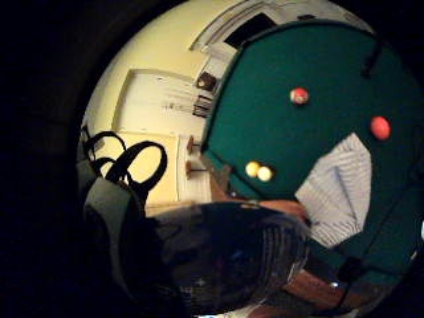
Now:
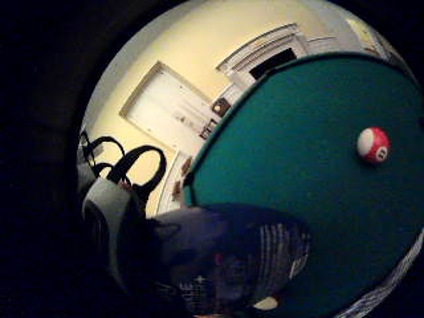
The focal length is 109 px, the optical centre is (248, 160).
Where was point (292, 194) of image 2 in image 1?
[268, 126]
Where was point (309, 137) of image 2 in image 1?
[273, 97]
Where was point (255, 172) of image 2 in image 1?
[249, 123]
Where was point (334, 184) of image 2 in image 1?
[285, 117]
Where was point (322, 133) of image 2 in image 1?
[279, 93]
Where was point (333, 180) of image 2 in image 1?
[285, 116]
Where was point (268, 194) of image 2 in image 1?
[258, 130]
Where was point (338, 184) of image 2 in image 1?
[287, 117]
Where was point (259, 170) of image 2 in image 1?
[250, 121]
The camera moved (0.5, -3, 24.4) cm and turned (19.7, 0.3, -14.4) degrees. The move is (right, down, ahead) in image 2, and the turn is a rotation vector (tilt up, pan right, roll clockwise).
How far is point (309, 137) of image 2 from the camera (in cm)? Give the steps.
In image 1: (273, 97)
Lens distortion: too large to triangulate
Depth by eye ≈ 23.1 cm
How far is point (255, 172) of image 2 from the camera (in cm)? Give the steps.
In image 1: (249, 123)
Lens distortion: small
With the camera's turn undone = (249, 123) rotated by (-19.7, -0.3, 14.4) degrees = (253, 163)
Shift in y = 163 - 172 = -9 px, too small to triangulate
Depth by eye ≈ 30.5 cm
